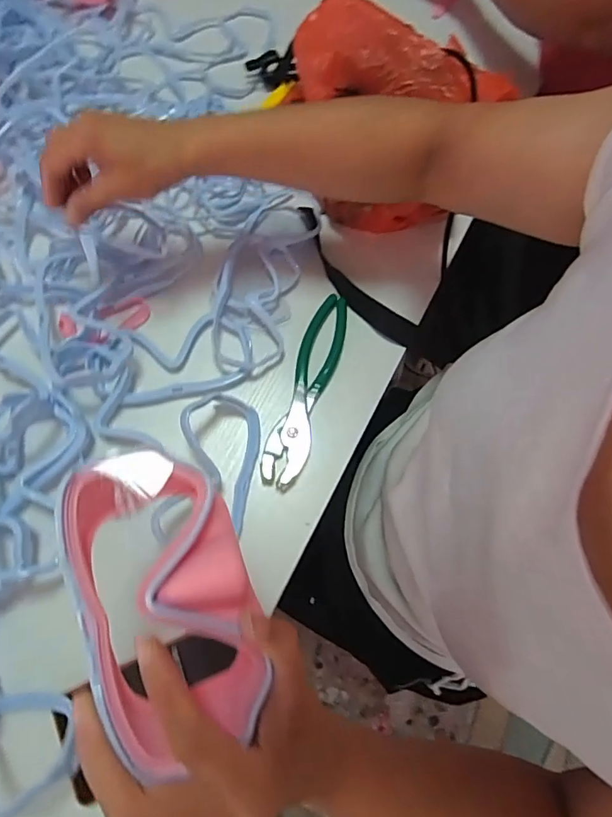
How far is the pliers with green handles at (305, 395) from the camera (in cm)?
46.1
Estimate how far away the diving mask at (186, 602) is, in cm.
24.3
